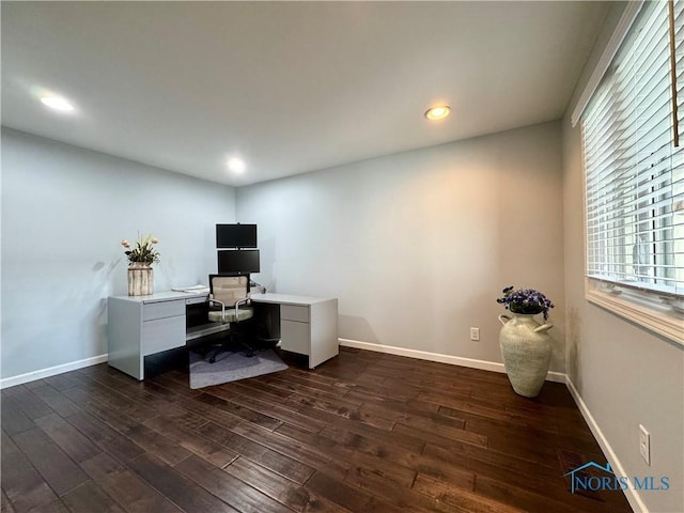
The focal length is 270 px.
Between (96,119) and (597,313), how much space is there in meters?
4.10

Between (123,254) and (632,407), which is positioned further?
(123,254)

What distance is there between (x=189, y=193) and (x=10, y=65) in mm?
2248

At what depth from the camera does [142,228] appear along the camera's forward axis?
11.1 feet

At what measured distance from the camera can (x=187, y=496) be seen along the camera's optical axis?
50.8 inches

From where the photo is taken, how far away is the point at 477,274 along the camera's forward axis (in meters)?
2.71

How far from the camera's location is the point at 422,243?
2.98 metres

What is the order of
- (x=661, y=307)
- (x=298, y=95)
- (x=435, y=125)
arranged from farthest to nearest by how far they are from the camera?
(x=435, y=125), (x=298, y=95), (x=661, y=307)

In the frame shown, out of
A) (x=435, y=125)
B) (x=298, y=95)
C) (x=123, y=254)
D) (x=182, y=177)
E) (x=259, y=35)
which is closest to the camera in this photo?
(x=259, y=35)

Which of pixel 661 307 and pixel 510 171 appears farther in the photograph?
pixel 510 171

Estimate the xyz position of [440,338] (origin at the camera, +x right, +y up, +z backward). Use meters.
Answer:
(1.07, -0.89, -2.88)

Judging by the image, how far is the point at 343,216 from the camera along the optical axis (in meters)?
3.50

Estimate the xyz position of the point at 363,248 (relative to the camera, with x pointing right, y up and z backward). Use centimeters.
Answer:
(28, 10, -336)

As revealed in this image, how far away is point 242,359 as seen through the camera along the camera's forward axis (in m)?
3.13

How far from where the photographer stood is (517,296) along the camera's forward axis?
217 cm

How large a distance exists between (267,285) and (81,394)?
2.25 metres

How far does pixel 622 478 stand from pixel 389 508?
45.1 inches

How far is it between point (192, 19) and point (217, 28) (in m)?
0.12

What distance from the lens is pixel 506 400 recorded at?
2.10 meters

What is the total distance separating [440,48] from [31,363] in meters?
4.34

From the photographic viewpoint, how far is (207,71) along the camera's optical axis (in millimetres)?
1760

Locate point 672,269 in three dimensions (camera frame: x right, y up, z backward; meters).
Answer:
(1.41, -0.06, -1.13)

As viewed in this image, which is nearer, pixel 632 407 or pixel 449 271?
pixel 632 407
